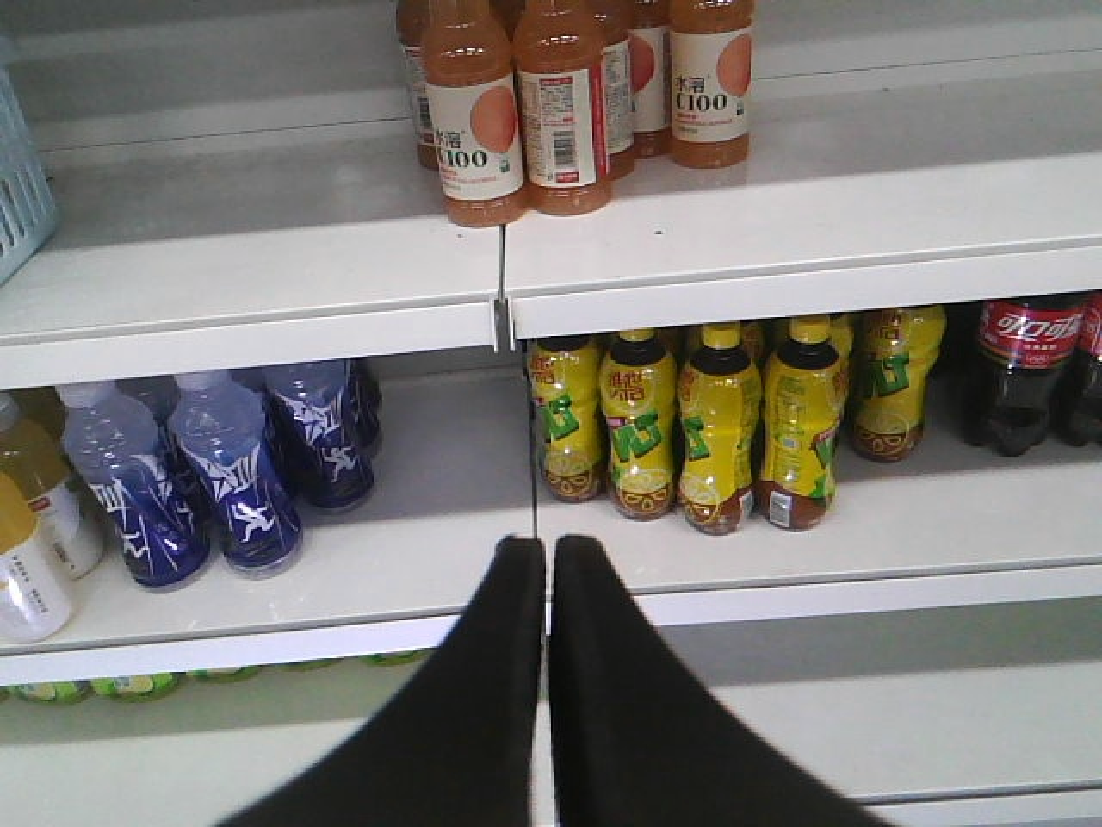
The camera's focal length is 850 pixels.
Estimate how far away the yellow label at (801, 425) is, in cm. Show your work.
True size ≈ 5.7 cm
Opposite edges: (766, 422), (838, 430)
Apparent size = √((838 − 766)² + (430 − 422)²) = 72 px
Depth = focal length × true size / apparent size = 850 × 5.7 / 72 = 67.3 cm
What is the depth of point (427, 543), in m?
0.795
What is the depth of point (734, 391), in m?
0.678
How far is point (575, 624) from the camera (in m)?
0.092
